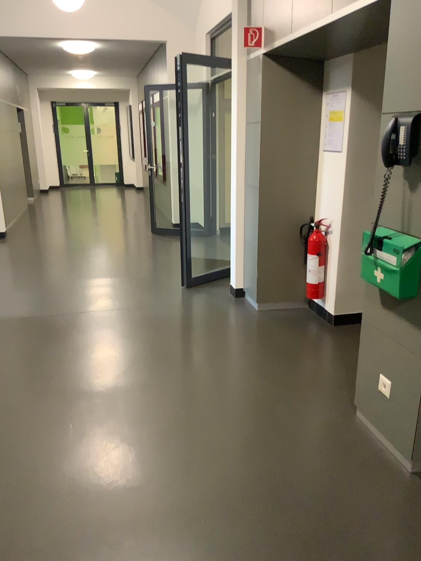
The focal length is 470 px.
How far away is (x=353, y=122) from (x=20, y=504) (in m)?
3.09

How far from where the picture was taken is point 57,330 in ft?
12.2

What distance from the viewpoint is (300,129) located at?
3.74 meters

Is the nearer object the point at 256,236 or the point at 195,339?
the point at 195,339

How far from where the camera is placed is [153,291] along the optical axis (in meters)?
4.63

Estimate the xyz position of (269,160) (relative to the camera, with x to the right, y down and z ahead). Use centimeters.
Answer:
(49, -93, 380)

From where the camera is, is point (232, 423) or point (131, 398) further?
point (131, 398)

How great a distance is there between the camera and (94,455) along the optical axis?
228 cm

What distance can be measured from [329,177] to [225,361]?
5.66ft

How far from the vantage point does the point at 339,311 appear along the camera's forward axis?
3.82 meters

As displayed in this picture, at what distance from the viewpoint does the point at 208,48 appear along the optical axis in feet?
15.2

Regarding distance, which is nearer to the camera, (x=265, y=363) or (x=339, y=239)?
(x=265, y=363)

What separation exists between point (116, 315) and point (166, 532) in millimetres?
2355

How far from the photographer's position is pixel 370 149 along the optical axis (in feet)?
11.0

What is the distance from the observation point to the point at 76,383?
2936 mm

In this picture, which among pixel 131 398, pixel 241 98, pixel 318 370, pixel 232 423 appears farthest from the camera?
pixel 241 98

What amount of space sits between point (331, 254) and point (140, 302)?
5.80 feet

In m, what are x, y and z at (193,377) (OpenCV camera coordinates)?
(-0.11, 0.66, 3.02)

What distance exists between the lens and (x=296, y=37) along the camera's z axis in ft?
9.58

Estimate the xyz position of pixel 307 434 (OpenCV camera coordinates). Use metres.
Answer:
(0.51, 0.83, 2.43)

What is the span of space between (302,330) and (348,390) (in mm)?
922

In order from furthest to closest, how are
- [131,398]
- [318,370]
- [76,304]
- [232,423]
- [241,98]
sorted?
[76,304]
[241,98]
[318,370]
[131,398]
[232,423]

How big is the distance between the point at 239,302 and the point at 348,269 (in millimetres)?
1106
